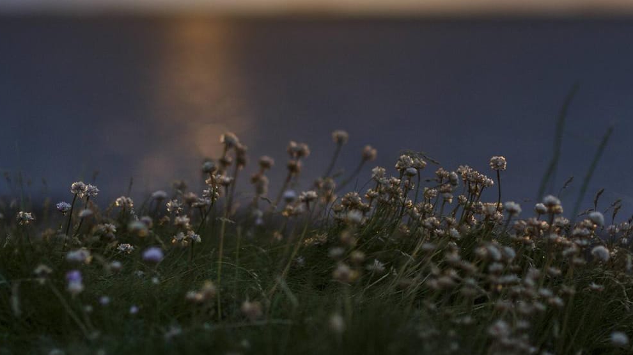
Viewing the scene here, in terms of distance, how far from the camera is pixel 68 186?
26.4 metres

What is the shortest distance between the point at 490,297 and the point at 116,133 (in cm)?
3541

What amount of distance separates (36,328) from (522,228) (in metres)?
2.38

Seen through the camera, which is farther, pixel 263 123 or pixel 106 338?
pixel 263 123

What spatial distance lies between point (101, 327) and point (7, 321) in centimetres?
41

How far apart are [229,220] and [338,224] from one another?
64 centimetres

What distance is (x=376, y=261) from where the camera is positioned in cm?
391

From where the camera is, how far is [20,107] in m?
46.4

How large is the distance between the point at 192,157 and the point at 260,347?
27493 millimetres

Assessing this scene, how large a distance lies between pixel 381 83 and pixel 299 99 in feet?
40.4

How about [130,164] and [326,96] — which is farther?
[326,96]

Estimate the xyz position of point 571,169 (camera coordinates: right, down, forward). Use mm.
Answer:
(9139, -239, 26650)

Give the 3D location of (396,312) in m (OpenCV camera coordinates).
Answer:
(0.35, 0.58, 3.36)

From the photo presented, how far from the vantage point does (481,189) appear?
433cm

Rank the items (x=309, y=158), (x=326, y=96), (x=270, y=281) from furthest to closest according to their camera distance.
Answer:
1. (x=326, y=96)
2. (x=309, y=158)
3. (x=270, y=281)

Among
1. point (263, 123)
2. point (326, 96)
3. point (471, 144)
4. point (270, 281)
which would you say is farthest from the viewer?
point (326, 96)

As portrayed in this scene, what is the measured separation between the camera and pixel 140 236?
4599mm

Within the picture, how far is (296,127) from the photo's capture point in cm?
3969

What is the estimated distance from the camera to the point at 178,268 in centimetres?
429

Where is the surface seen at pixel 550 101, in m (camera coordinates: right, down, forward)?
(15.12, -4.89, 48.00)

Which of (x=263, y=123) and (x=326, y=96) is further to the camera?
(x=326, y=96)

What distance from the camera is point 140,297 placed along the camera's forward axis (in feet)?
12.3

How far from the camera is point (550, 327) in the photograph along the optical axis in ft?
12.0
